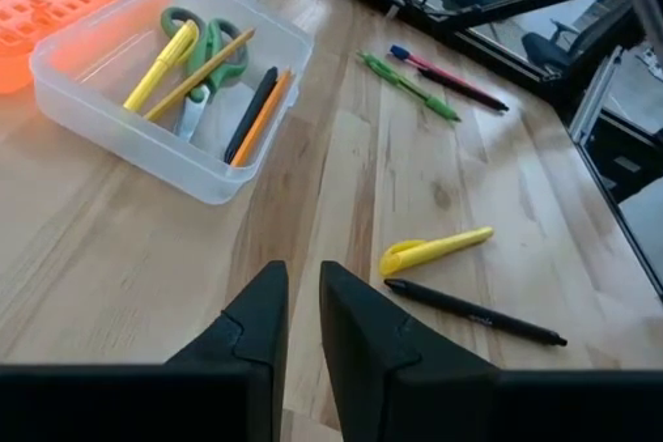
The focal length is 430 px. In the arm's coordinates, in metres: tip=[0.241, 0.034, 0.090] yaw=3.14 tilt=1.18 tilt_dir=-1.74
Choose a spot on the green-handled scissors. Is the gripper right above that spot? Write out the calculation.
Green-handled scissors: pixel (178, 16)
Going straight down, the gripper lands at: (205, 418)
Gap right in the picture ~ -0.065 m
Gap up in the picture ~ 0.296 m
Picture right, in the arm's axes = (cos(yaw), sin(yaw)) = (cos(3.14), sin(3.14)) = (-1.000, 0.002)
Picture up, in the arm's axes = (-sin(yaw), cos(yaw)) = (-0.002, -1.000)
Move = gap right * picture right + gap up * picture up = -0.065 * (-1.000, 0.002) + 0.296 * (-0.002, -1.000) = (0.064, -0.296) m
New position = tip + move = (0.241, 0.034) + (0.064, -0.296) = (0.305, -0.262) m
Distance to move = sqrt(0.064**2 + (-0.296)**2) = 0.303 m
Lined up (within 0.02 m)? 0.303 >= 0.02, so no
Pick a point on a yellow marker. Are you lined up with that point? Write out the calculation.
Yellow marker: pixel (411, 253)
Going straight down, the gripper lands at: (205, 418)
Gap right in the picture ~ 0.125 m
Gap up in the picture ~ 0.117 m
Picture right, in the arm's axes = (cos(yaw), sin(yaw)) = (cos(3.14), sin(3.14)) = (-1.000, 0.002)
Picture up, in the arm's axes = (-sin(yaw), cos(yaw)) = (-0.002, -1.000)
Move = gap right * picture right + gap up * picture up = 0.125 * (-1.000, 0.002) + 0.117 * (-0.002, -1.000) = (-0.125, -0.117) m
New position = tip + move = (0.241, 0.034) + (-0.125, -0.117) = (0.116, -0.083) m
Distance to move = sqrt((-0.125)**2 + (-0.117)**2) = 0.171 m
Lined up (within 0.02 m)? 0.171 >= 0.02, so no
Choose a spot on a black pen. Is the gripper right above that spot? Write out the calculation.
Black pen: pixel (433, 298)
Going straight down, the gripper lands at: (205, 418)
Gap right in the picture ~ 0.139 m
Gap up in the picture ~ 0.089 m
Picture right, in the arm's axes = (cos(yaw), sin(yaw)) = (cos(3.14), sin(3.14)) = (-1.000, 0.002)
Picture up, in the arm's axes = (-sin(yaw), cos(yaw)) = (-0.002, -1.000)
Move = gap right * picture right + gap up * picture up = 0.139 * (-1.000, 0.002) + 0.089 * (-0.002, -1.000) = (-0.139, -0.089) m
New position = tip + move = (0.241, 0.034) + (-0.139, -0.089) = (0.102, -0.055) m
Distance to move = sqrt((-0.139)**2 + (-0.089)**2) = 0.165 m
Lined up (within 0.02 m)? 0.165 >= 0.02, so no
